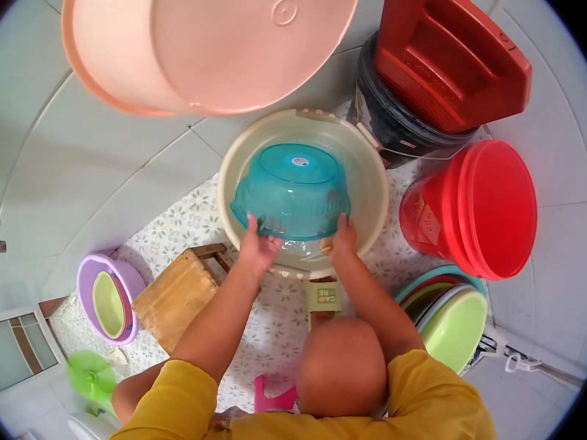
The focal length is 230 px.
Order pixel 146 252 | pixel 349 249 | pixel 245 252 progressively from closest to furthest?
1. pixel 245 252
2. pixel 349 249
3. pixel 146 252

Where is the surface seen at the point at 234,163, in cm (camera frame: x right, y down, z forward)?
(-14.8, -14.5, 54.8)

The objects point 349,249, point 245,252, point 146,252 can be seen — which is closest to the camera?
point 245,252

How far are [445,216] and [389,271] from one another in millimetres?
346

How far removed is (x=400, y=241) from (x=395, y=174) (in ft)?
0.755

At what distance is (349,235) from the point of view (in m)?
0.474

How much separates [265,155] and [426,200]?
42.0 centimetres

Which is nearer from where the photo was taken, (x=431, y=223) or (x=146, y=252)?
(x=431, y=223)

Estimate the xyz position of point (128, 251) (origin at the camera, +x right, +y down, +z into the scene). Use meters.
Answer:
(-0.657, 0.127, 0.721)

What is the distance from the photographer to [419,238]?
0.575 meters

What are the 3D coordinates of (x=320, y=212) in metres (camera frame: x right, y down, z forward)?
(0.069, -0.020, 0.583)

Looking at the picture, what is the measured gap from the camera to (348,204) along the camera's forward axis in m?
0.570

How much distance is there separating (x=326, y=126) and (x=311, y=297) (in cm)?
49.8

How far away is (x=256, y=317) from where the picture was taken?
0.709 metres

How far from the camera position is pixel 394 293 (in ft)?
2.245

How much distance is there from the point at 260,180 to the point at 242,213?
89 millimetres

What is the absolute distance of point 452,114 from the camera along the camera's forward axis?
26.3cm

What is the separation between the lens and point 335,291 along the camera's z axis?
62.7 centimetres

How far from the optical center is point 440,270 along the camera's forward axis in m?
0.521

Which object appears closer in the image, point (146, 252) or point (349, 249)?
point (349, 249)

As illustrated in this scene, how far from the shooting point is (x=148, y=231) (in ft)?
2.371

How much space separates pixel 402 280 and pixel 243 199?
57.6 cm
